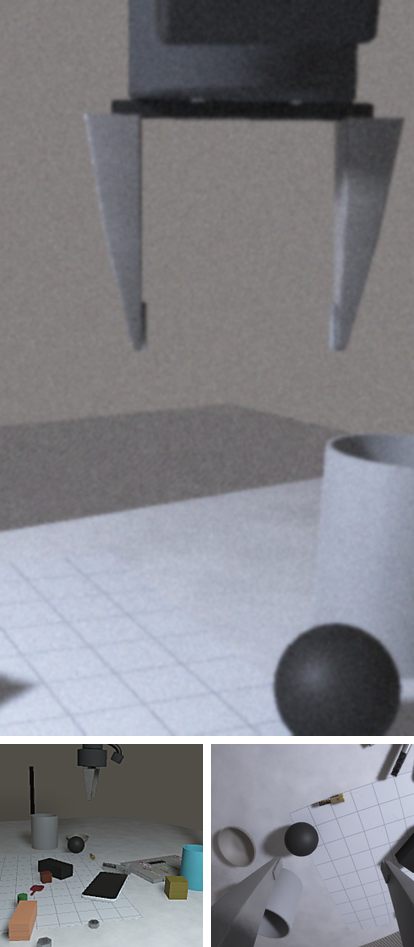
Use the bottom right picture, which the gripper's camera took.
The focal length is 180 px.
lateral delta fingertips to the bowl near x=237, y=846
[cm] left 19.8 cm
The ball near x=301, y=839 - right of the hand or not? no
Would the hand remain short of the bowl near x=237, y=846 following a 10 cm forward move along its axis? yes
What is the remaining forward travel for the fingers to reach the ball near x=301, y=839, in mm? 134 mm
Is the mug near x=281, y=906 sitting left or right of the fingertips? left
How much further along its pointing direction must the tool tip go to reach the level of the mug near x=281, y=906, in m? 0.096 m
